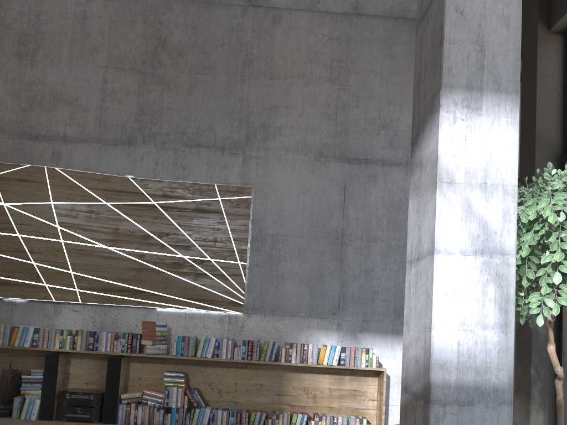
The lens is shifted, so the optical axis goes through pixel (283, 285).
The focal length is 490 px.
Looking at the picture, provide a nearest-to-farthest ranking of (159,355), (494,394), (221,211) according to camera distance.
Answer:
1. (494,394)
2. (159,355)
3. (221,211)

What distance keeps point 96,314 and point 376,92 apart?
432 centimetres

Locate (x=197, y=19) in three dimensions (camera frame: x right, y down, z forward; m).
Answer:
(-1.05, -3.28, 5.98)

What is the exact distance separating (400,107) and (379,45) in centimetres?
82

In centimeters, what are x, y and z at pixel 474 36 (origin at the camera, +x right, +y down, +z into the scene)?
(97, -127, 247)

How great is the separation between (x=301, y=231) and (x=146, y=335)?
7.07 ft

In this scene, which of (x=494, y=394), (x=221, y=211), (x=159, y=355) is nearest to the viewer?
(x=494, y=394)

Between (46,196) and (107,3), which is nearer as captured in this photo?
(46,196)

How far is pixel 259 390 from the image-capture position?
5.63m

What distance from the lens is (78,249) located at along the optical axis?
553 cm

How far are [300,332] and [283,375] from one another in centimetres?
54

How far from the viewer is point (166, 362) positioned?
5.62 meters

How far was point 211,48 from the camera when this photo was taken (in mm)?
5956

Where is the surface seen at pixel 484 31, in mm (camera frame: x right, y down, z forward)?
(1027, -1299, 2478)

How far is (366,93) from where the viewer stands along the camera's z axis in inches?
235

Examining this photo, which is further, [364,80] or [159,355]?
[364,80]

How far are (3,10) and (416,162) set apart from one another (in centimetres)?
583

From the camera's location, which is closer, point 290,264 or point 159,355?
point 159,355

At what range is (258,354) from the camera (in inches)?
213

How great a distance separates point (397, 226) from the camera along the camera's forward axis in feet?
19.2

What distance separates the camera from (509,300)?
237 cm

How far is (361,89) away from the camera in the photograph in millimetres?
5981

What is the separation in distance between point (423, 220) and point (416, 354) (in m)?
0.72
